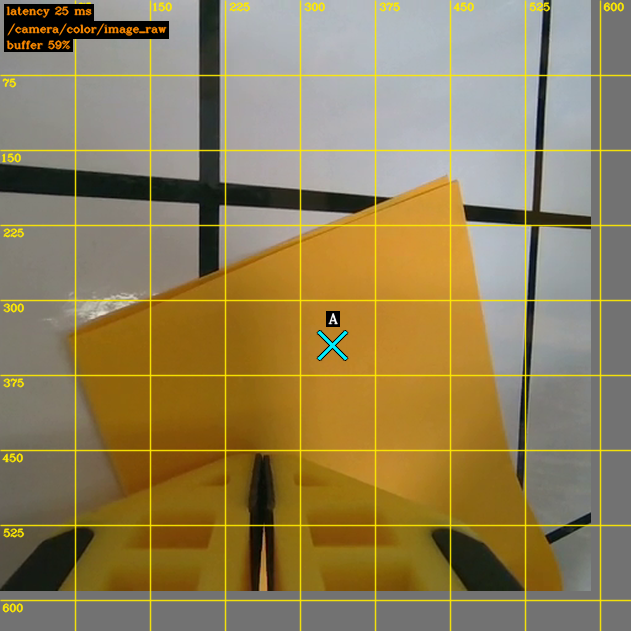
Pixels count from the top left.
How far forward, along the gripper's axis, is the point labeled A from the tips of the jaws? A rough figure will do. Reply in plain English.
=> 19 mm forward.
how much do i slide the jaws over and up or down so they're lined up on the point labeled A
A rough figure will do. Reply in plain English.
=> Move the gripper 15 mm right and 18 mm up.
